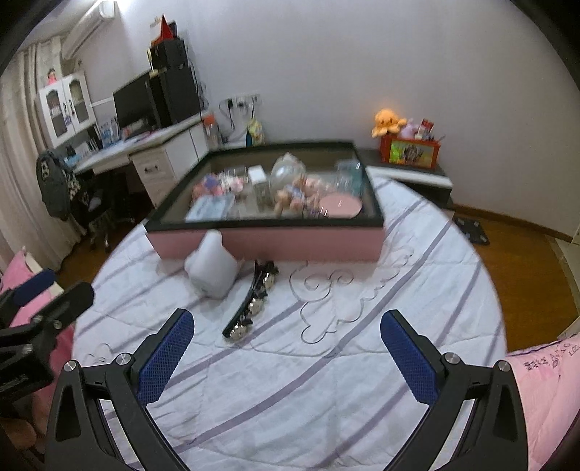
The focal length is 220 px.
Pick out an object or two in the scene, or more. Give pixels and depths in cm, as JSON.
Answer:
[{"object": "black hair clip", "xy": [252, 303], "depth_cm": 20.5}]

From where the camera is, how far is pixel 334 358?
6.54 inches

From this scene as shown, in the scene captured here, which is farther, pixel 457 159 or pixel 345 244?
pixel 457 159

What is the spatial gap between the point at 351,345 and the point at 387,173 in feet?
3.420

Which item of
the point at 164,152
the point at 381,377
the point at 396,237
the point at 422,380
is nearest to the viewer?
the point at 422,380

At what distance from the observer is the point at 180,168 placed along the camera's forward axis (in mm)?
1122

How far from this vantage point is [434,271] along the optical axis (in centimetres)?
20.8

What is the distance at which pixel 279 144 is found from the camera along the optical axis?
1.250 feet

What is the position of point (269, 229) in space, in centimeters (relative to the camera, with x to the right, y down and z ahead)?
(-1.6, -1.9, 21.9)

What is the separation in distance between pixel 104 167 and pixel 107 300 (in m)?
1.476

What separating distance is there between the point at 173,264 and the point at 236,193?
14.8cm

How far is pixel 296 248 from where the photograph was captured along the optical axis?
23.3cm

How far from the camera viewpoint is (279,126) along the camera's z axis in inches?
50.70

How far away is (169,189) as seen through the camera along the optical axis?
1157 mm

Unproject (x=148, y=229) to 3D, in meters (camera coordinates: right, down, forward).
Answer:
(-0.171, -0.024, 0.242)

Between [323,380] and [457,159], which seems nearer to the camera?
[323,380]

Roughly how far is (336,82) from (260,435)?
1437 millimetres

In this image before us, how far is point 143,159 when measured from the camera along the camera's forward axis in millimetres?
1015
